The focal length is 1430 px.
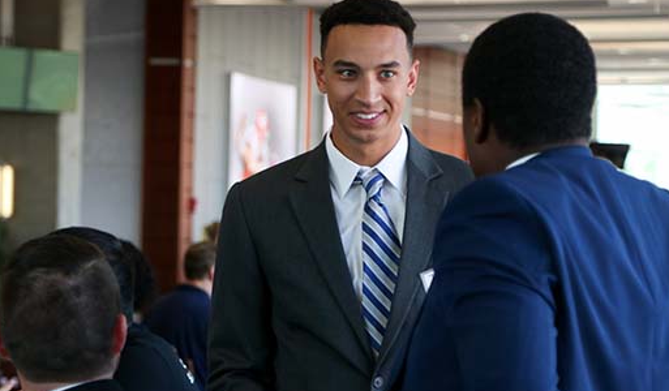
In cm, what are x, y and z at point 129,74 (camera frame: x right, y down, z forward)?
(-226, -133, 1571)

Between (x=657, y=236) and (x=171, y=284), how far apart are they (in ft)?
47.1

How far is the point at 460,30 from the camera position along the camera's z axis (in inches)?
784

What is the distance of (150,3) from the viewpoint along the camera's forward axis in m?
15.7

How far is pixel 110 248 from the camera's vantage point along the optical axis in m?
2.86

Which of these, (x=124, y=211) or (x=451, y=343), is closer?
(x=451, y=343)

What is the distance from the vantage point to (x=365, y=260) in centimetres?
229

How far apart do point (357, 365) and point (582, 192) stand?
70cm

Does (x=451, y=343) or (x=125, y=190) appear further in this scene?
(x=125, y=190)

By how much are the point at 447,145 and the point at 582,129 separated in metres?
22.2

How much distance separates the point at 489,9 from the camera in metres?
15.2

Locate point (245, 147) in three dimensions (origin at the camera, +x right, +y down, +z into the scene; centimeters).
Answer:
(-104, -56, 1681)

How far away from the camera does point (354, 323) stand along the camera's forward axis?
2201 millimetres

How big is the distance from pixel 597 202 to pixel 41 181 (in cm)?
1201

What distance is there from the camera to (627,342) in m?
1.56

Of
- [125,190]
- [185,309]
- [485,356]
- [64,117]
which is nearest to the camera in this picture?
[485,356]

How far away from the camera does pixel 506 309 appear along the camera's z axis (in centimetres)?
146

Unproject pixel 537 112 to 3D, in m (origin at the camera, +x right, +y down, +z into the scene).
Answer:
(0.23, -0.09, 1.58)

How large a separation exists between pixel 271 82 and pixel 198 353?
11447mm

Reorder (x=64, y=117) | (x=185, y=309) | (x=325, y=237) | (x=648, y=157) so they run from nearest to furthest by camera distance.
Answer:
(x=325, y=237) < (x=185, y=309) < (x=648, y=157) < (x=64, y=117)

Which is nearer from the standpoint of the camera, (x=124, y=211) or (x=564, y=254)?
(x=564, y=254)

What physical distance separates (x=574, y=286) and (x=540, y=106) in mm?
205

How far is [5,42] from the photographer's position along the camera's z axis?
43.0 feet
